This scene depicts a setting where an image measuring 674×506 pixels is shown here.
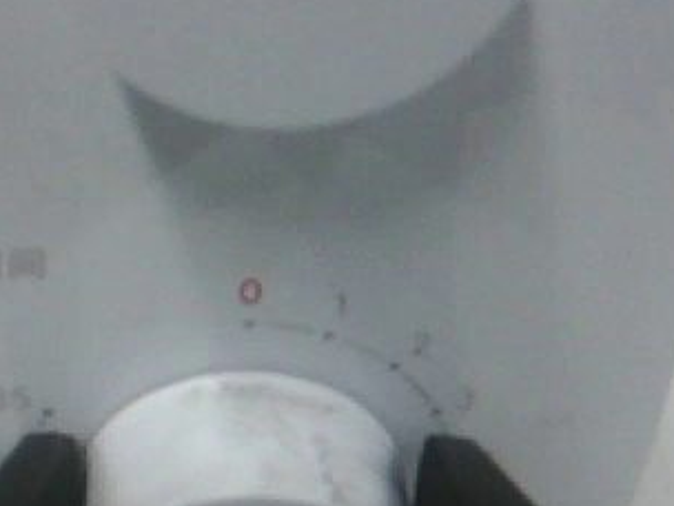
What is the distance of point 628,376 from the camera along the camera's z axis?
12.3 centimetres

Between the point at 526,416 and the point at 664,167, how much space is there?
3.2cm

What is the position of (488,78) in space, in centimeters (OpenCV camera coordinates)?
(1.3, -1.6, 10.0)

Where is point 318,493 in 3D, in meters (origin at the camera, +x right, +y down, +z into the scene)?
(-0.002, 0.023, 0.106)

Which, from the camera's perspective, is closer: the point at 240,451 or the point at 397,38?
the point at 397,38

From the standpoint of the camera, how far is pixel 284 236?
4.19 inches

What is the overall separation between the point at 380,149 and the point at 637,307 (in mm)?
35

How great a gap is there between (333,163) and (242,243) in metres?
0.01

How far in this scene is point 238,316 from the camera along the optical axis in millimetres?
111

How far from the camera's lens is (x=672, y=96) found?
10.5 centimetres

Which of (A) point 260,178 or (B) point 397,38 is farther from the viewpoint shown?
(A) point 260,178

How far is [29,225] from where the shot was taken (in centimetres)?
10.3

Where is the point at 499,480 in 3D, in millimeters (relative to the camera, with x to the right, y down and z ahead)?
(15, 21, 107)

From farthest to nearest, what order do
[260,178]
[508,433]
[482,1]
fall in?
[508,433], [260,178], [482,1]

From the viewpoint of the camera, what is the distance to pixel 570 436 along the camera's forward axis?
0.416 ft

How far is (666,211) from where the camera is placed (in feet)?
0.37

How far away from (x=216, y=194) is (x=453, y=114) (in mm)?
23

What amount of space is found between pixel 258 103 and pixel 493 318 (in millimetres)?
43

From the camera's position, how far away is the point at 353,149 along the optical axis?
10.2cm

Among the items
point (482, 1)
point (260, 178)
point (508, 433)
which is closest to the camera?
point (482, 1)

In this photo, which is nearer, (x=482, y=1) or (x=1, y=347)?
(x=482, y=1)

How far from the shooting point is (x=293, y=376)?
0.12 meters
